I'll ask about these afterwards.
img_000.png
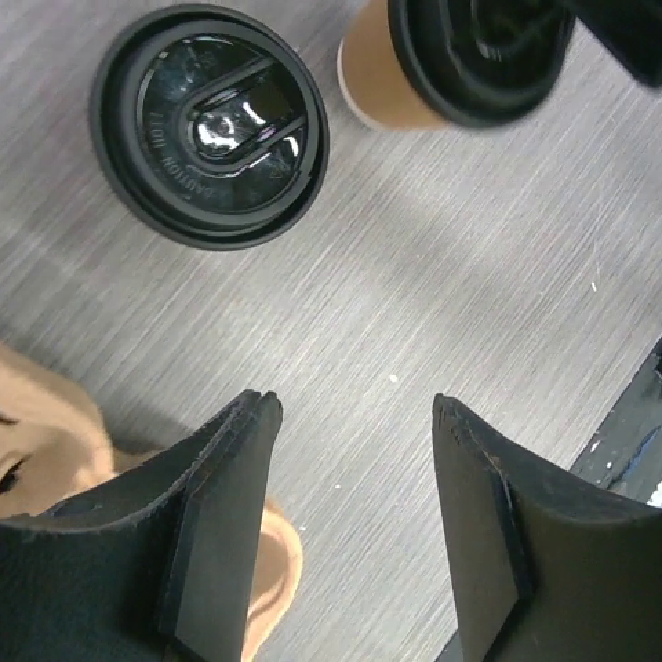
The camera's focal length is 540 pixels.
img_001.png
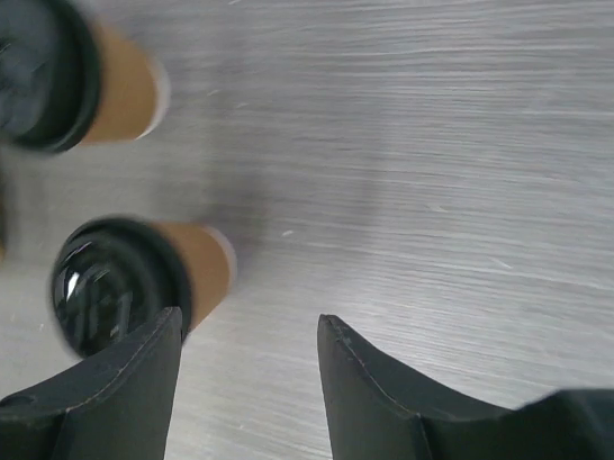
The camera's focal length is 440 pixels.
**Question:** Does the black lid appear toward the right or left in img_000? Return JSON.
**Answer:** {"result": "right"}

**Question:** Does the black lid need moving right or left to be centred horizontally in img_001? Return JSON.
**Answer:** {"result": "right"}

